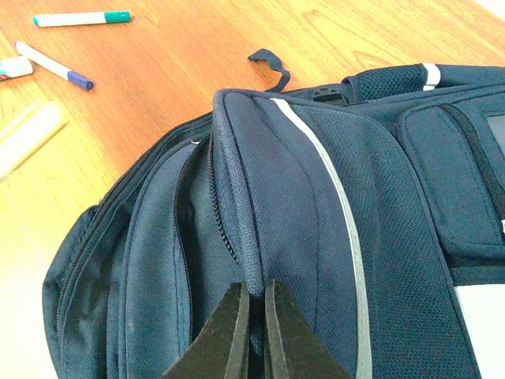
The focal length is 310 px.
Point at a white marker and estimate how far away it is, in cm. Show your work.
Pixel: (121, 16)
Opposite edges: (33, 21), (129, 16)
Span in pixels = sqrt((129 - 33)^2 + (21 - 16)^2) = 96 px
True span ≈ 12.5 cm
Depth = focal length * true span / span in pixels = 310 * 12.5 / 96 = 40.4 cm
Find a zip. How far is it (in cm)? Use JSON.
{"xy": [120, 185], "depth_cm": 22.4}
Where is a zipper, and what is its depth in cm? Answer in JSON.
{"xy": [493, 185], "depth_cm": 20.8}
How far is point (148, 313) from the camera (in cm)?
17.6
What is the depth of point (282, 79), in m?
0.358
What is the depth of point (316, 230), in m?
0.141
